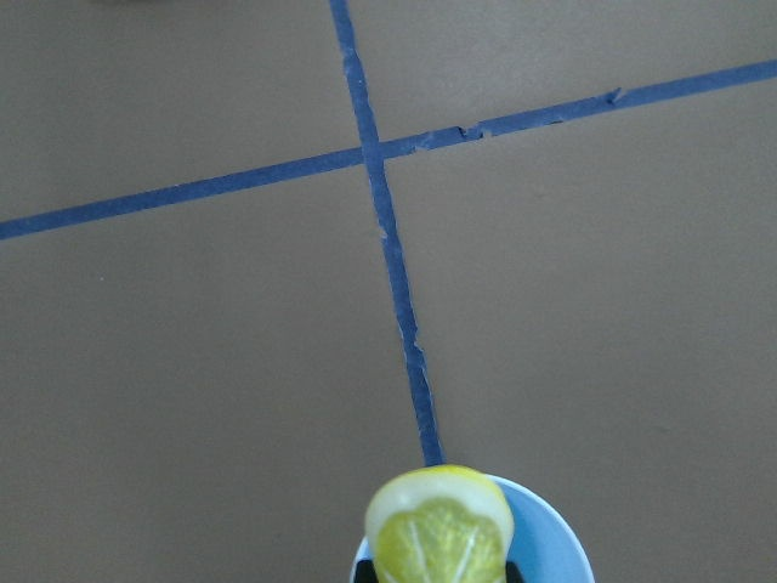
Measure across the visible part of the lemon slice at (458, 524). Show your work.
Real size ≈ 3.6 cm
Edge pixels: (366, 524), (512, 524)
Apparent size = 512 - 366 = 146 px
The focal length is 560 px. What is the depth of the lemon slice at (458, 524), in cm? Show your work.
Depth = focal length × real size / apparent size = 560 × 3.6 / 146 = 13.8 cm
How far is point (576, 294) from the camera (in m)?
0.277
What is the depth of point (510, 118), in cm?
29.7
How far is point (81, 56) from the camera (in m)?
0.321
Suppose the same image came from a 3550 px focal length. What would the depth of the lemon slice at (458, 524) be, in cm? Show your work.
Depth = focal length × real size / apparent size = 3550 × 3.6 / 146 = 87.5 cm
